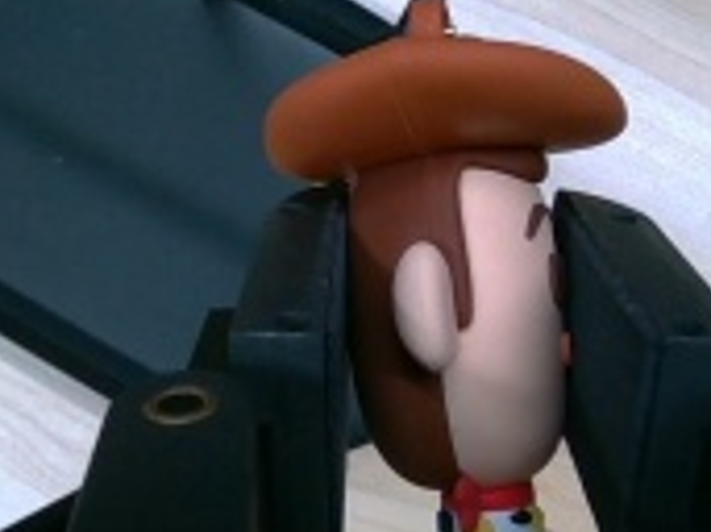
1. I need to know which of pixel 226,135 and the cowboy figure keychain at pixel 476,338 is farther from the camera.
pixel 226,135
2. I need to know which of pixel 56,230 and pixel 559,384 is farther from the camera.
pixel 56,230
3. I need to know which of pixel 513,64 and pixel 151,184 is farther from the camera.
pixel 151,184
4. I need to know which of pixel 222,255 and pixel 280,380 is farther from the camera.
pixel 222,255
5. Report the point-to-point distance between pixel 513,64 and the cowboy figure keychain at pixel 476,338. Measure in millimetres. Number only.
26
6. How far is pixel 226,135 to pixel 559,384? Measure in millimetres. Number only.
253
7. Calculate the distance from pixel 222,255 to pixel 280,380. Measure in millimetres. Number only.
250
